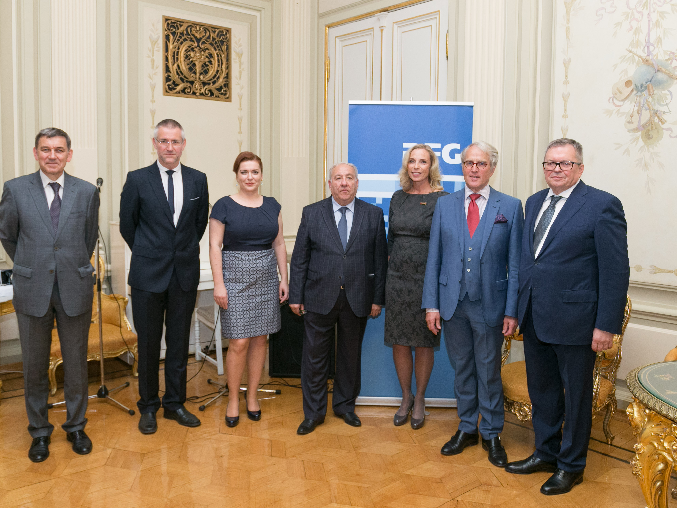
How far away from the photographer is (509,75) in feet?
13.8

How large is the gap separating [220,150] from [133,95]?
0.93 m

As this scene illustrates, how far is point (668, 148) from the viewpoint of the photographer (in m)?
3.50

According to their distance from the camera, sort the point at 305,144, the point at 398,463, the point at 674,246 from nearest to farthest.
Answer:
the point at 398,463
the point at 674,246
the point at 305,144

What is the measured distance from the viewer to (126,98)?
4.99 metres

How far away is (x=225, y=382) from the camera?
432 centimetres

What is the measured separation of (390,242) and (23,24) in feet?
11.4

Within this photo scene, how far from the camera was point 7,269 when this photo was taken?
395 cm

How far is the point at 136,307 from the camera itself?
330 cm

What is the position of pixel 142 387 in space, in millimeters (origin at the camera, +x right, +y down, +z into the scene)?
(-1185, 810, 3412)

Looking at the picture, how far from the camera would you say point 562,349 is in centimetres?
271

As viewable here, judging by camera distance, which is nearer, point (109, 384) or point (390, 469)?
point (390, 469)

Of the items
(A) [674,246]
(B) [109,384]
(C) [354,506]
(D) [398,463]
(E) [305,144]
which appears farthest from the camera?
(E) [305,144]

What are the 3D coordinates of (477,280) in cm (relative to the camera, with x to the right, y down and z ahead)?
(73, 14, 297)

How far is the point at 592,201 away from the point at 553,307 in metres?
0.51

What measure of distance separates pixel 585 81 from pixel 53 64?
4.07m

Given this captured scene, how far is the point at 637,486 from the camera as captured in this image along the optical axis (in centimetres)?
281

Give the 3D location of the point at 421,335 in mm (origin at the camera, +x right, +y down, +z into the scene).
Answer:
(487, 478, 3337)

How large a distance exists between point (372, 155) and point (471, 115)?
72 cm

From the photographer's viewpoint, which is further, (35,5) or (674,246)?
(35,5)

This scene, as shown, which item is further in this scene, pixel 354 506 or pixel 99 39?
pixel 99 39

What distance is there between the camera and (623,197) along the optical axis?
3728 millimetres

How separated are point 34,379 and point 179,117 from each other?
3037 mm
